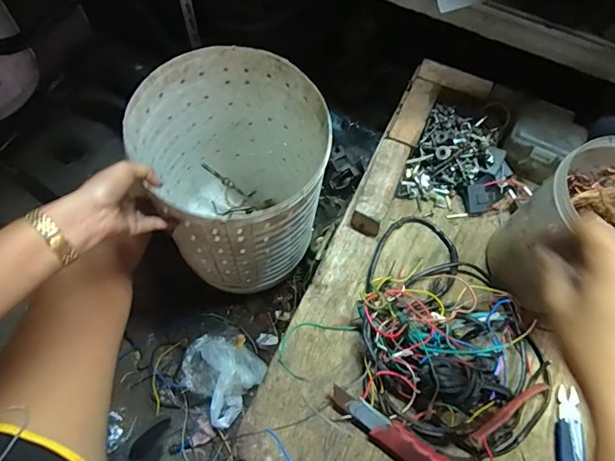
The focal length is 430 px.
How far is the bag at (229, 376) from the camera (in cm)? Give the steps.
Endpoints: (262, 360), (212, 425)
Actual span ≈ 14.3 cm
Span in pixels = √((262 - 212)² + (425 - 360)²) = 82 px
Distance = focal length × actual span / span in pixels = 430 × 14.3 / 82 = 75.0 cm
